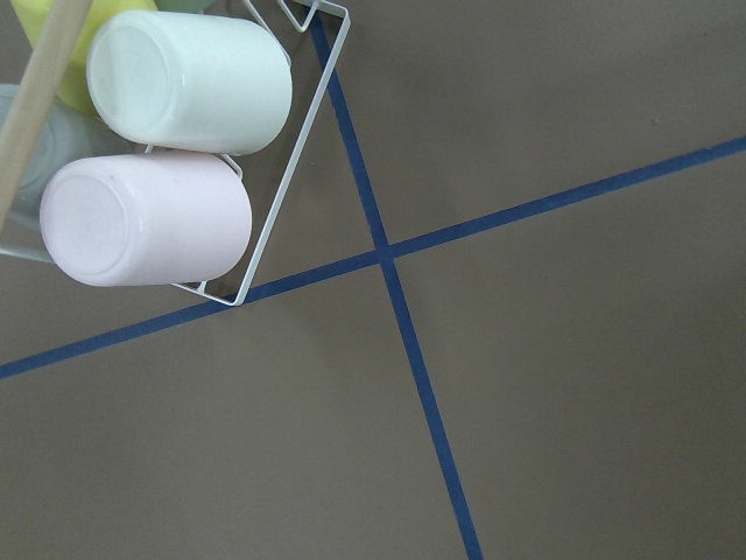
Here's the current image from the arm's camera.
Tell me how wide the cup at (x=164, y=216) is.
About 6.1 centimetres
